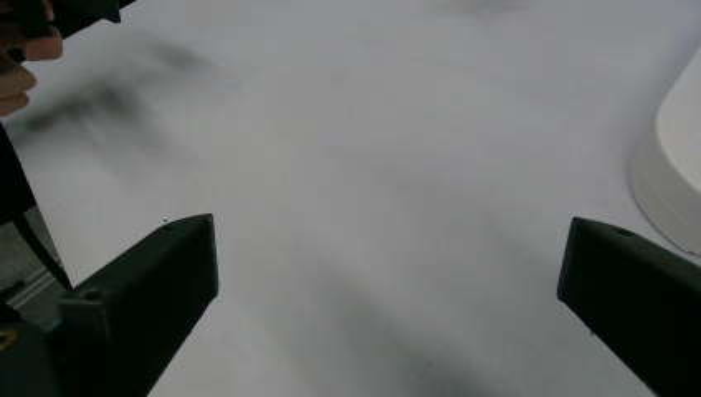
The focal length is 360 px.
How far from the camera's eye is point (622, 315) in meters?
0.076

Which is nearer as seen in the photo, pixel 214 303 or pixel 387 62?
pixel 214 303

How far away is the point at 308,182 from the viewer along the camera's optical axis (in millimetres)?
210

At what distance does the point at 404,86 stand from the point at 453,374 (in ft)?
0.570

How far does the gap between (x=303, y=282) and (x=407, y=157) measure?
0.289ft

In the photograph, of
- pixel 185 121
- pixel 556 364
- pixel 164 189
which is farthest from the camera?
pixel 185 121

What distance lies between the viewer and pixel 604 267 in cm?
8.0

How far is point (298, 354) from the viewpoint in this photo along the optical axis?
15.4 centimetres

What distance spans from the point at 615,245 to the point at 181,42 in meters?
0.406

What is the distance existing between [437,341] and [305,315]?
5.9cm

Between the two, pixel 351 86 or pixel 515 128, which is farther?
pixel 351 86

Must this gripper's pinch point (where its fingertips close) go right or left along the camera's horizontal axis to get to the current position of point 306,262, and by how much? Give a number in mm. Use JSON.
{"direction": "left", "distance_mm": 30}

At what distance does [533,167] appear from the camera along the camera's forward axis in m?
0.178

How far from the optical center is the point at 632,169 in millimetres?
159

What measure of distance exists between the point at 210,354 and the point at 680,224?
201 millimetres

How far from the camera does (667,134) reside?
0.451 feet

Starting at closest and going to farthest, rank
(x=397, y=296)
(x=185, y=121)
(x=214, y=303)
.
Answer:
1. (x=397, y=296)
2. (x=214, y=303)
3. (x=185, y=121)

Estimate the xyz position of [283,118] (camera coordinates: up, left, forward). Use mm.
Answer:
(56, 46, 250)

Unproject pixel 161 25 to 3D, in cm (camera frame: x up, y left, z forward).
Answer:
(19.6, 21.4, 40.5)

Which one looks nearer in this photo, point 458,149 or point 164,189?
point 458,149

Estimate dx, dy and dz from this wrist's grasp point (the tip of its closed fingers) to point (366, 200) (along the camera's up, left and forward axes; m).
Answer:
(0.005, 0.000, 0.079)

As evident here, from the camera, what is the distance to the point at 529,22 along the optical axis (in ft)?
0.797

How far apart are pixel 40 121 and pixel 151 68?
114 millimetres

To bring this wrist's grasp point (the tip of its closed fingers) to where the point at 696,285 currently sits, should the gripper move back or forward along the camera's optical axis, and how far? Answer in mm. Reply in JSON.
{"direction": "back", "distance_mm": 50}

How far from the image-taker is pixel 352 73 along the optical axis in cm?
26.0

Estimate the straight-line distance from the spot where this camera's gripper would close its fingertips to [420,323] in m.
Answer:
0.062

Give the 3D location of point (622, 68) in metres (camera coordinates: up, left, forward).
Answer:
(0.072, -0.152, 0.199)
